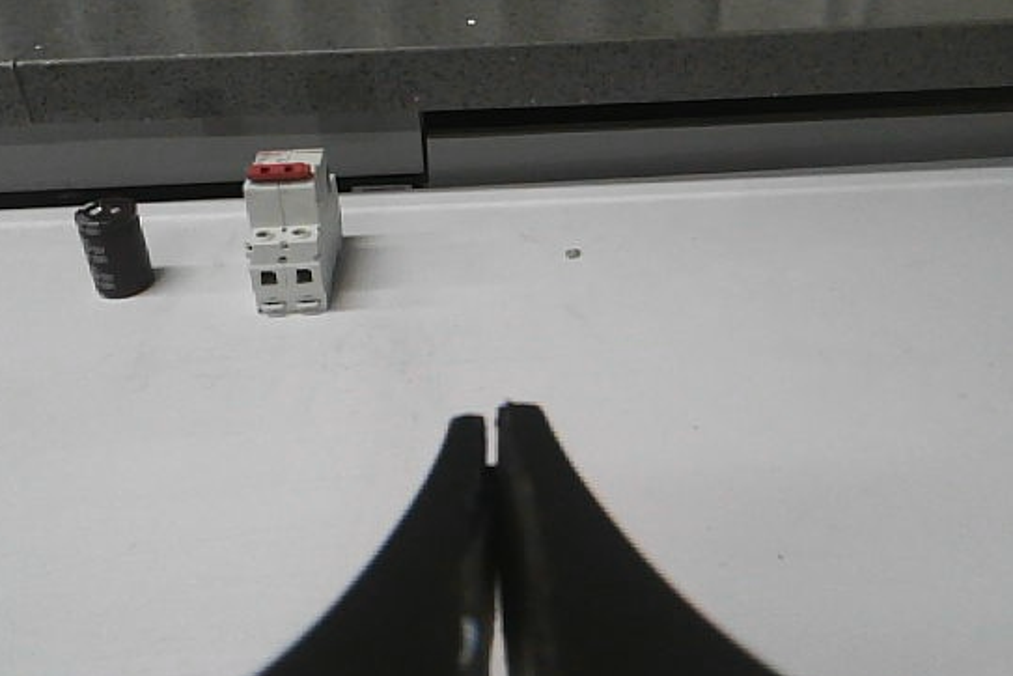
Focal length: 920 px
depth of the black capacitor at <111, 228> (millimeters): 467
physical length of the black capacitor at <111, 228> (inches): 2.1
